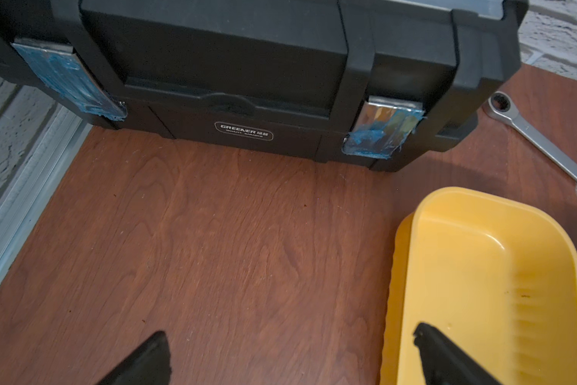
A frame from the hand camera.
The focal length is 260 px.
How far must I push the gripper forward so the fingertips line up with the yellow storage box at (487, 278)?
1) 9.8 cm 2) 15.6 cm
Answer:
2
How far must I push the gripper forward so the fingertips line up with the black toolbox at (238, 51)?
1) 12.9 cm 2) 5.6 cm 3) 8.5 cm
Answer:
1
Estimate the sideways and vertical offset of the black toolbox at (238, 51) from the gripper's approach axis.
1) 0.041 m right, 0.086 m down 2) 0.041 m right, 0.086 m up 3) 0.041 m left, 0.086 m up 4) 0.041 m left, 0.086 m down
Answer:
3
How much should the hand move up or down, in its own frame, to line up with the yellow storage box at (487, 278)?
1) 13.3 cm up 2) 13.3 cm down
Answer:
2
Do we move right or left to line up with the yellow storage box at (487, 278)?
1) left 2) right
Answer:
2
